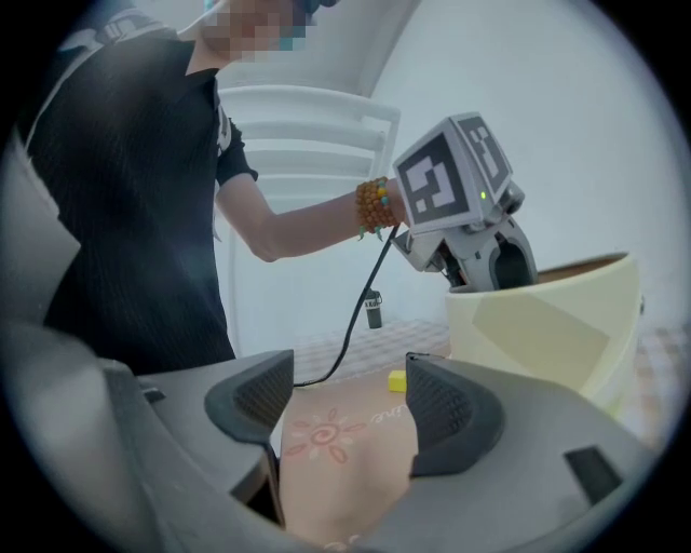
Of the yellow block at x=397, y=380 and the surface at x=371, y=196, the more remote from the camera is the yellow block at x=397, y=380.
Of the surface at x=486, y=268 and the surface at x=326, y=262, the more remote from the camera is the surface at x=326, y=262.
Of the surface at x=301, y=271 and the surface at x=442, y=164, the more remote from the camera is the surface at x=301, y=271.
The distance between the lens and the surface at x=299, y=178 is 104.9 centimetres.
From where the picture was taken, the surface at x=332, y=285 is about 100.5 centimetres away.
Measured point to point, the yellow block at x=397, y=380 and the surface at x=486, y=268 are 25.6 centimetres apart.
